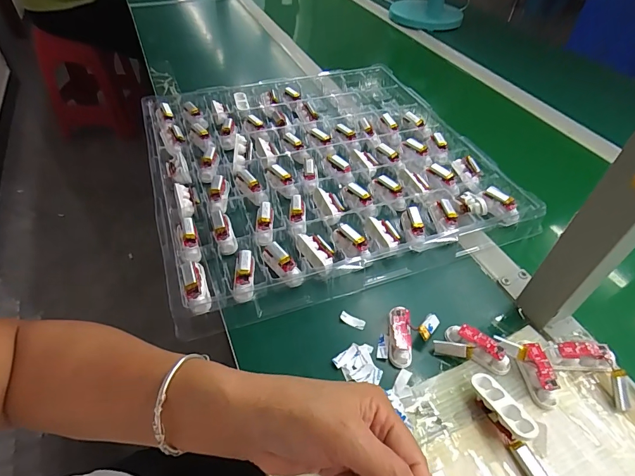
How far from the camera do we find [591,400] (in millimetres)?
344

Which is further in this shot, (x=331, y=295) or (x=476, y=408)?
(x=331, y=295)

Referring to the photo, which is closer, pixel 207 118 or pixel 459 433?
pixel 459 433

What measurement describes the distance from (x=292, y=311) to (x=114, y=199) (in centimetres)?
145.3

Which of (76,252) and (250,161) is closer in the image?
(250,161)

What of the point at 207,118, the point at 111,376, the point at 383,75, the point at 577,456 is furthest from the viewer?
the point at 383,75

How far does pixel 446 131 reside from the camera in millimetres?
618

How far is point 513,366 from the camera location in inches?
14.22

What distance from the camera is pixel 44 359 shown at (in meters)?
0.27

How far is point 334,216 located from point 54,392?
12.64 inches

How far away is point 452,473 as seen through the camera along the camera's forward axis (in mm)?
302

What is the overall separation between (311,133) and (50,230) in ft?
4.72

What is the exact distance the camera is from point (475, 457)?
31.1 centimetres

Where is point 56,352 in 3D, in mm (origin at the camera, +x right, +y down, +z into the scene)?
(-186, 82, 268)

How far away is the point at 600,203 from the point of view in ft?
1.01

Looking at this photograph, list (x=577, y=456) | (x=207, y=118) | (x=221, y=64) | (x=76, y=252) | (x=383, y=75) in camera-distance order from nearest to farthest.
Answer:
(x=577, y=456) → (x=207, y=118) → (x=383, y=75) → (x=221, y=64) → (x=76, y=252)

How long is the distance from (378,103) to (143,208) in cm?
119.6

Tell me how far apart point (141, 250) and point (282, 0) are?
1.13 meters

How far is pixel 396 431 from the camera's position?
0.23 meters

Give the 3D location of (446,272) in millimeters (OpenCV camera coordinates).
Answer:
(152, 41, 445)

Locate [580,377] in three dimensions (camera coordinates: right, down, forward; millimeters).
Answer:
(249, 132, 358)

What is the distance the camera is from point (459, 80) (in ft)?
4.19

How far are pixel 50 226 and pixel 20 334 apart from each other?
60.69 inches
